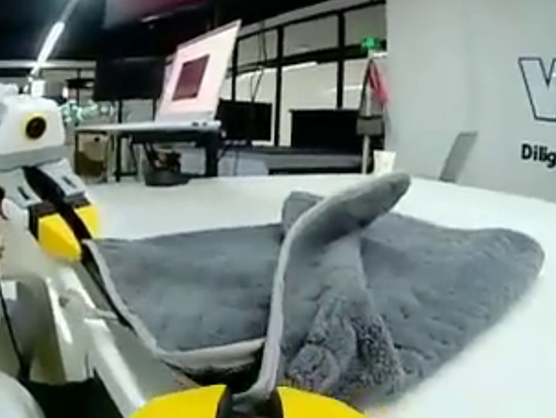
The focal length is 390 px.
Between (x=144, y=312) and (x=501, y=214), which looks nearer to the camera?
(x=144, y=312)

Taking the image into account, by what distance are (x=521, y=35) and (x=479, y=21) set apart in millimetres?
354

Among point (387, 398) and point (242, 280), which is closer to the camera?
point (387, 398)

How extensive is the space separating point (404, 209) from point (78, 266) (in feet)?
1.73

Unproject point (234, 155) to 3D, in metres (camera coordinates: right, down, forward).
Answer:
(-0.302, -0.377, 2.726)

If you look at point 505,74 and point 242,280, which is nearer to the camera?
point 242,280

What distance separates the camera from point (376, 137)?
293.7cm

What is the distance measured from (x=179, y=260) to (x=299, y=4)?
4813mm

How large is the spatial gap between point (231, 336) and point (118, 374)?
2.20 inches

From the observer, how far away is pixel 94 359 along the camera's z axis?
0.18m

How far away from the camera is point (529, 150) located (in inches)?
91.94

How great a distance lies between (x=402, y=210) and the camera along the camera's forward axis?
628 millimetres

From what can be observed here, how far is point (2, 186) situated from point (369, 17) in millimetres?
4198

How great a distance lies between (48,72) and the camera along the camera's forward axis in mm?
5620

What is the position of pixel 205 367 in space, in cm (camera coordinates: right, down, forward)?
(-2.6, 6.0, 13.7)

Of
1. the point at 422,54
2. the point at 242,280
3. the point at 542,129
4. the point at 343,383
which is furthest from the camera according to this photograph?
the point at 422,54

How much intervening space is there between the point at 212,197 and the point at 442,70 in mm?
2556

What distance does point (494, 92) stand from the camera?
2460 millimetres

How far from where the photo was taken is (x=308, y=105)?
178.12 inches

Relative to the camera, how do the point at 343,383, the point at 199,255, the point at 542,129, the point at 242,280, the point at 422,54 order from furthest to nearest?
1. the point at 422,54
2. the point at 542,129
3. the point at 199,255
4. the point at 242,280
5. the point at 343,383

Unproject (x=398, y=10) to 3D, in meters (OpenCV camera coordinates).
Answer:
(1.004, -1.590, 2.751)

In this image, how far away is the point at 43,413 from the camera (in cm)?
26.4

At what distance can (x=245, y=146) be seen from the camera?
326.7 cm
